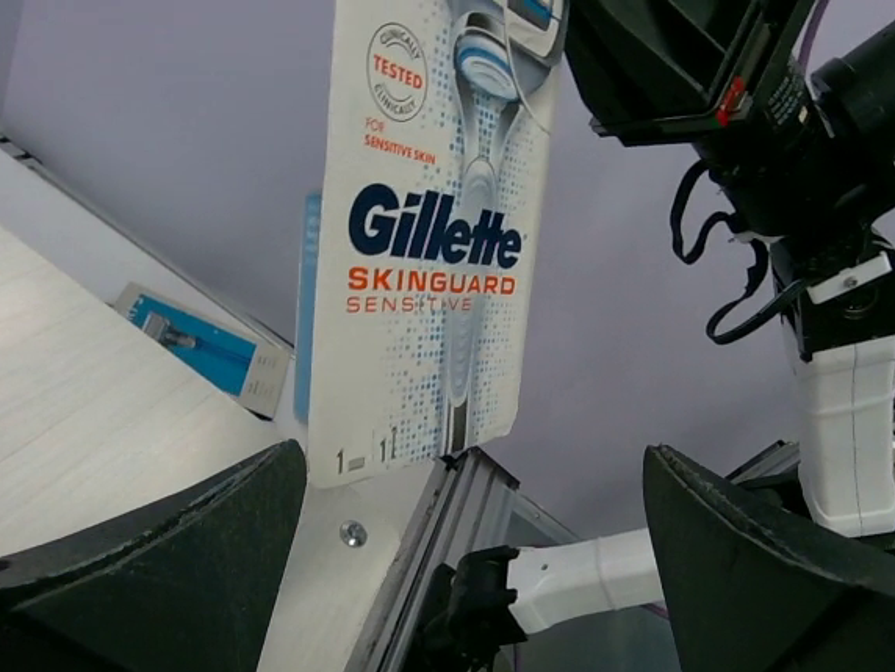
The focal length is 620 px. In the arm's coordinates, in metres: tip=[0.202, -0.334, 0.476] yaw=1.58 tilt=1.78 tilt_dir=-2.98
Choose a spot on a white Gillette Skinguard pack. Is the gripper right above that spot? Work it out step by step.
White Gillette Skinguard pack: at (429, 235)
Spot straight below the gripper: (283, 652)
Error right in the picture ≈ -0.030 m, ignoring height (the point only appears right of the landing spot because of the viewpoint)
Error up in the picture ≈ 0.061 m
Picture right, in the arm's axes = (cos(yaw), sin(yaw)) = (cos(1.58), sin(1.58)) = (-0.009, 1.000)
Picture up, in the arm's axes = (-sin(yaw), cos(yaw)) = (-1.000, -0.009)
Move = error right × picture right + error up × picture up = -0.030 × (-0.009, 1.000) + 0.061 × (-1.000, -0.009) = (-0.061, -0.031) m
New position = tip + move = (0.202, -0.334) + (-0.061, -0.031) = (0.141, -0.365) m
Distance to move = √((-0.061)² + (-0.031)²) = 0.068 m
Lined up (within 0.02 m)? 0.068 ≥ 0.02, so no
